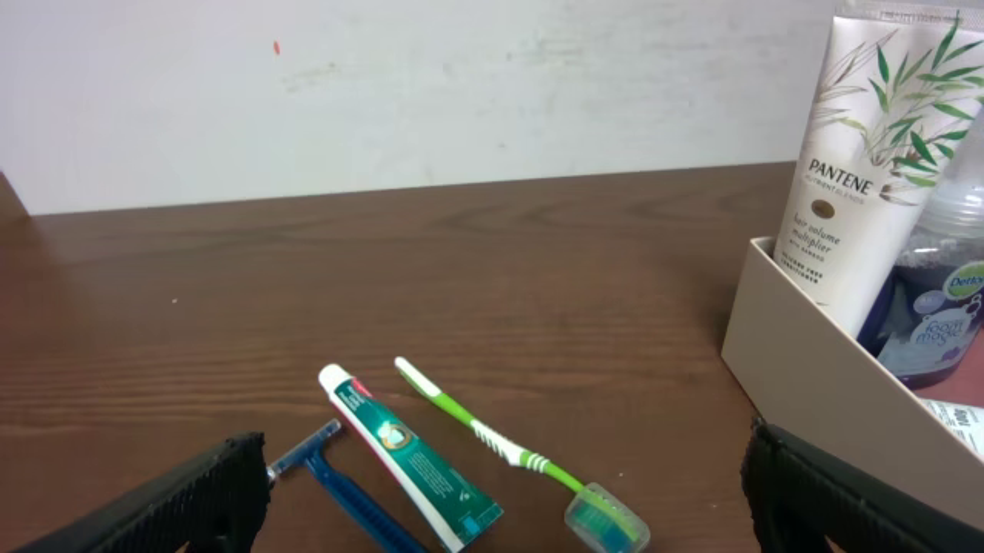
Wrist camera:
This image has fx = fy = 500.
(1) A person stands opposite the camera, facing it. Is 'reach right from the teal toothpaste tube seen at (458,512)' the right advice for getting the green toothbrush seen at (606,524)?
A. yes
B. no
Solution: B. no
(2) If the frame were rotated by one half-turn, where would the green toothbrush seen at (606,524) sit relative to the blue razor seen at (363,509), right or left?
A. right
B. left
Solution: B. left
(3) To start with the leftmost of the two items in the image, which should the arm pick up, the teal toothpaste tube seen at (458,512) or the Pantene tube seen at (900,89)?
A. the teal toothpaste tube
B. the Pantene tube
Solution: A. the teal toothpaste tube
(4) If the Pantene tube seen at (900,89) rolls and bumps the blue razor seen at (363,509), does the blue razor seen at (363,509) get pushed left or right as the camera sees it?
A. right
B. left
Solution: B. left
